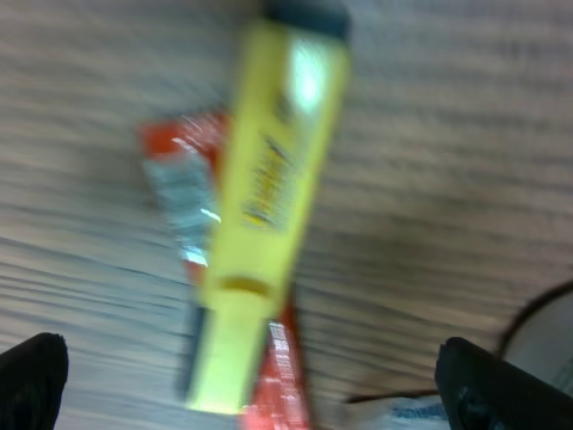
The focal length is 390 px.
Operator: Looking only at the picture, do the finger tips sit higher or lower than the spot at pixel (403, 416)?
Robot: higher
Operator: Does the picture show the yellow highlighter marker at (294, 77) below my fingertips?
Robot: no
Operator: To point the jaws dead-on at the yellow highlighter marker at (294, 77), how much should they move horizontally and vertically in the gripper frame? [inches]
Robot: right by 0.4 inches / up by 2.5 inches
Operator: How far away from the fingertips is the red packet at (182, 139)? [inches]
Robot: 2.4 inches
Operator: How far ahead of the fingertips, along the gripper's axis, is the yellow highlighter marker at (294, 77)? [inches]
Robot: 0.9 inches
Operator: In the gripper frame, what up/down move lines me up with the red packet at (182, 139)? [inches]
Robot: up by 1.7 inches
